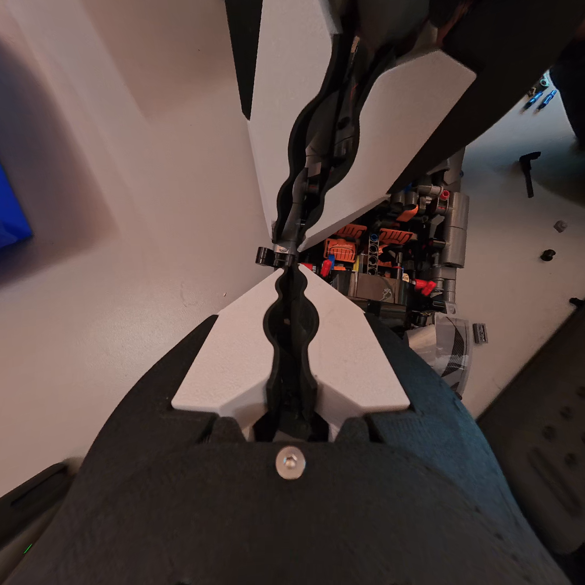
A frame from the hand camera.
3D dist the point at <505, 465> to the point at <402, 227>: 18.0cm.
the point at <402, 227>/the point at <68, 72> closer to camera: The point at <402, 227>.
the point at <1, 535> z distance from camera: 10.4cm.
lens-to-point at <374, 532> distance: 4.1cm.
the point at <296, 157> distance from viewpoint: 10.4cm.
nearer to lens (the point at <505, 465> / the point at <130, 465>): The point at <130, 465>.
